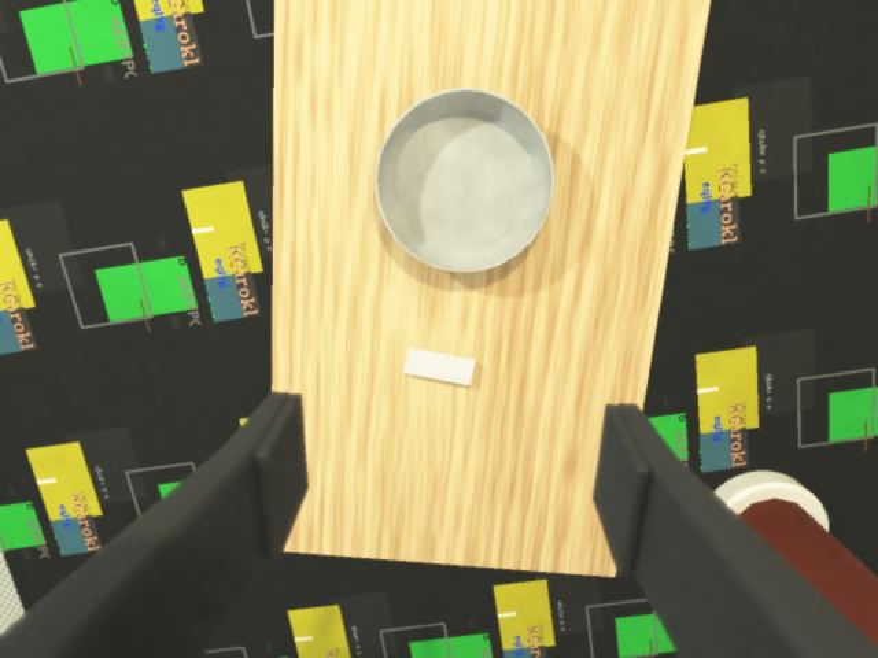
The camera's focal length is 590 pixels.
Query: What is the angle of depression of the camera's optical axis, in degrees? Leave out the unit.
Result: 76
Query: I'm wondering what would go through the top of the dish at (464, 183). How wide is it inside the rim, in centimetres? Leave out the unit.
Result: 11.5
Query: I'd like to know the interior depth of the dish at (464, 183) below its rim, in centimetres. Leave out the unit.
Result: 2.2
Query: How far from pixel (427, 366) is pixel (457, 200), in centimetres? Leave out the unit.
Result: 12.2
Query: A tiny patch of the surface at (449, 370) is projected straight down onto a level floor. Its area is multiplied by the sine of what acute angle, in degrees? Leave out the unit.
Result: 90
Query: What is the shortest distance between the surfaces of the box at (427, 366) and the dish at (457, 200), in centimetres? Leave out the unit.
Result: 6.7
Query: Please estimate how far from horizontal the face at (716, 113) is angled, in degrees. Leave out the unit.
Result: 0
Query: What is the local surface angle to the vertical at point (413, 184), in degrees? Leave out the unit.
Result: 90
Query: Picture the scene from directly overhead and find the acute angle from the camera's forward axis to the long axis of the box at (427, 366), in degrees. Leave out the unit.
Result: 84
